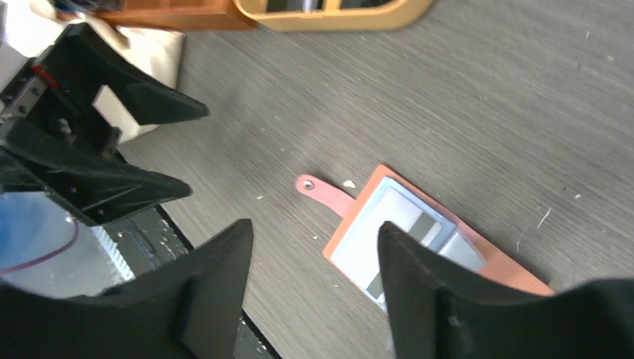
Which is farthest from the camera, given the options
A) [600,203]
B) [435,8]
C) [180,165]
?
[180,165]

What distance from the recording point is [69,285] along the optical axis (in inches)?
22.65

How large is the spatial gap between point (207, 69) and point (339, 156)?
209 millimetres

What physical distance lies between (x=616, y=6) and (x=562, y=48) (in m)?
0.035

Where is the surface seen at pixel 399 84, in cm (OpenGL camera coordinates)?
(7.0, 8.1, -29.4)

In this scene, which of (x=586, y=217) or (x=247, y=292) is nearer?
(x=586, y=217)

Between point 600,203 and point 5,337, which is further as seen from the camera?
point 600,203

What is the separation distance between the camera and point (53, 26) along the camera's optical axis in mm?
472

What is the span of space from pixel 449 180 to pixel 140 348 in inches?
10.07

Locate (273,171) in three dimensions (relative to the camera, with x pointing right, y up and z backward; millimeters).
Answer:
(-45, 9, -362)

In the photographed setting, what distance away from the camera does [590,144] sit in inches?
8.92

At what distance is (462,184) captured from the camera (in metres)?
0.268

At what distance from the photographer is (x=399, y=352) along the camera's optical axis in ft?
0.353

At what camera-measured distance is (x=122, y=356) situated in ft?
0.183

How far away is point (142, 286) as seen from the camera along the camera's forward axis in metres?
0.076

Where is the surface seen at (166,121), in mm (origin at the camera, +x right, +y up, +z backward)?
(-149, 57, -342)

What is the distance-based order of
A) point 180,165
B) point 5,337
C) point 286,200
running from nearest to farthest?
point 5,337 < point 286,200 < point 180,165

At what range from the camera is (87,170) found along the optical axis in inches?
9.29

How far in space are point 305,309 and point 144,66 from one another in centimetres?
33.9

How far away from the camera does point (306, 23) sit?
315 mm

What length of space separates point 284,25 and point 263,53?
52mm

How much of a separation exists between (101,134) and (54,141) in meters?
0.086

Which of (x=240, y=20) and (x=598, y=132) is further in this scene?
(x=240, y=20)
